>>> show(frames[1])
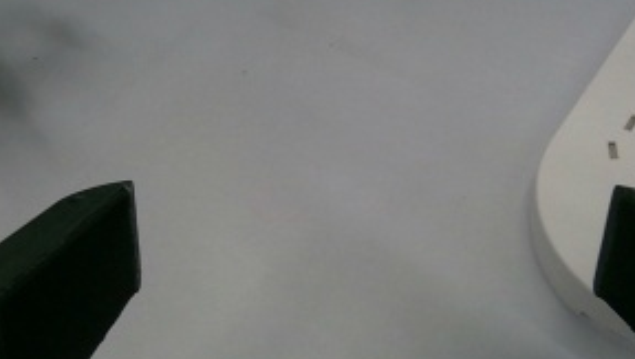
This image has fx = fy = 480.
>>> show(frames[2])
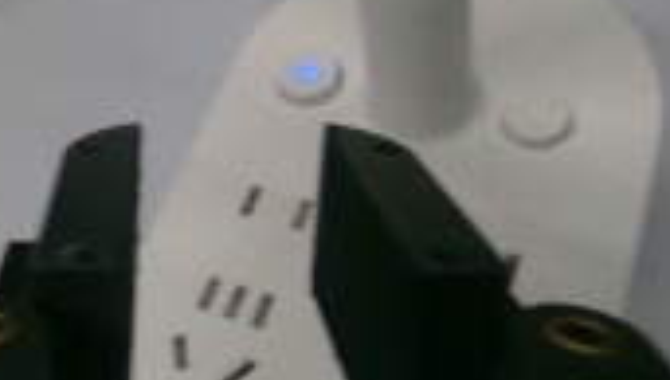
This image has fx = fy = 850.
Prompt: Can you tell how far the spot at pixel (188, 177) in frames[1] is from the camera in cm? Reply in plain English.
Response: Its depth is about 27.0 cm.

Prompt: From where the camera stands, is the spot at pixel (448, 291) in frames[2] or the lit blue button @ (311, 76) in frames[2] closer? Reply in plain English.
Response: I'd say the spot at pixel (448, 291) in frames[2].

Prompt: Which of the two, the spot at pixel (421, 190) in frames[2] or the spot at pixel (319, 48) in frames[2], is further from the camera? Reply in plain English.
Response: The farther one is the spot at pixel (319, 48) in frames[2].

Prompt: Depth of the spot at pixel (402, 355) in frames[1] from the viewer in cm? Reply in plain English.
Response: About 18.8 cm from the camera.

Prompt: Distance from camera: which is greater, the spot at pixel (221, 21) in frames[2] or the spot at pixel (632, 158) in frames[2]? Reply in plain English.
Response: Probably the spot at pixel (221, 21) in frames[2].

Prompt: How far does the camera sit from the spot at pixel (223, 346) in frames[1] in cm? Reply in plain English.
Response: I'd estimate 21.3 cm.

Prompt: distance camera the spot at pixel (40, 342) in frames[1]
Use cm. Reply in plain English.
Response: Its depth is about 6.3 cm.

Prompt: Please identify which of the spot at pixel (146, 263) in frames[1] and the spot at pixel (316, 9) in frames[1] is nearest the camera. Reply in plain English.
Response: It's the spot at pixel (146, 263) in frames[1].

